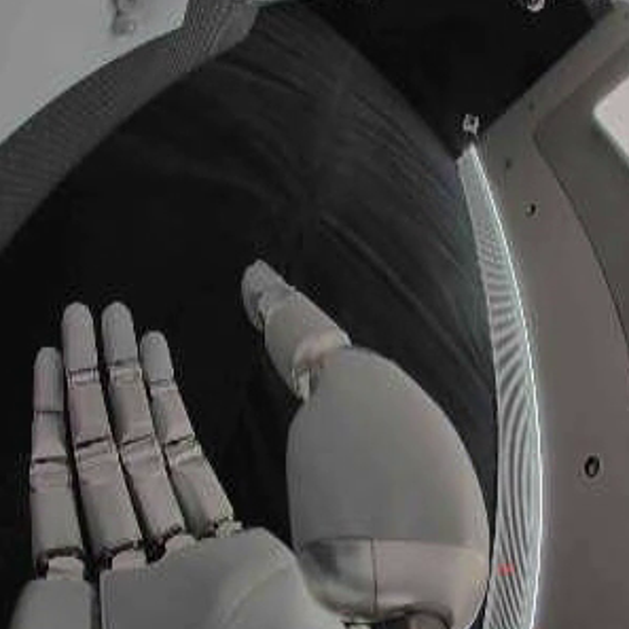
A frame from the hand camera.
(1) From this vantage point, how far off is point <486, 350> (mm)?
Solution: Approx. 1888 mm.
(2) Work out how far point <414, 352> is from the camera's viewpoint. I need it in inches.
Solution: Approx. 48.4 in.
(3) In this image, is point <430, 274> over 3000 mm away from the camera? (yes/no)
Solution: No.
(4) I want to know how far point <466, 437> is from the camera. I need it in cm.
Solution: Approx. 135.4 cm.
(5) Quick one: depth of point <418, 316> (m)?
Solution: Approx. 1.347 m.
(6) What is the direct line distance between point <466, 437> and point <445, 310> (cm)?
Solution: Approx. 56.5 cm.
